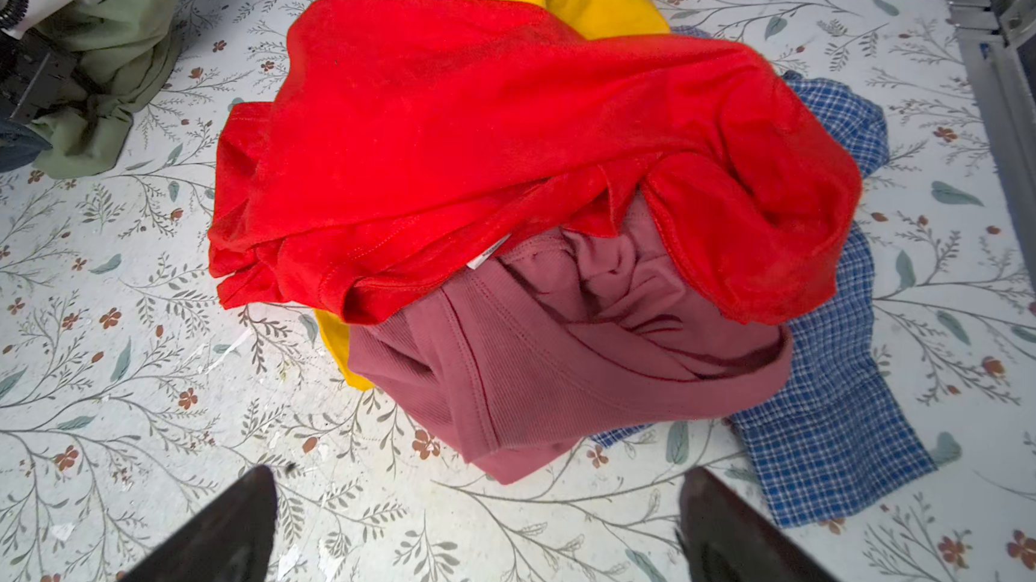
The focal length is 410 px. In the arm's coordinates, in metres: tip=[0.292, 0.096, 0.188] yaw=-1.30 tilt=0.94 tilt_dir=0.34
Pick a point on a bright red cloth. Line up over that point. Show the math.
Bright red cloth: pixel (450, 127)
Where the gripper would land: (503, 482)
Offset right in the image ~ -0.017 m
Offset up in the image ~ 0.148 m
Image right, in the arm's axes = (cos(yaw), sin(yaw)) = (cos(-1.30), sin(-1.30)) = (0.267, -0.964)
Image up, in the arm's axes = (-sin(yaw), cos(yaw)) = (0.964, 0.267)
Move = offset right * image right + offset up * image up = -0.017 * (0.267, -0.964) + 0.148 * (0.964, 0.267) = (0.138, 0.056) m
Goal = tip + move = (0.292, 0.096) + (0.138, 0.056) = (0.430, 0.152) m
Length of the move = sqrt(0.138**2 + 0.056**2) = 0.149 m
Already lined up (within 0.02 m)? 0.149 >= 0.02, so no
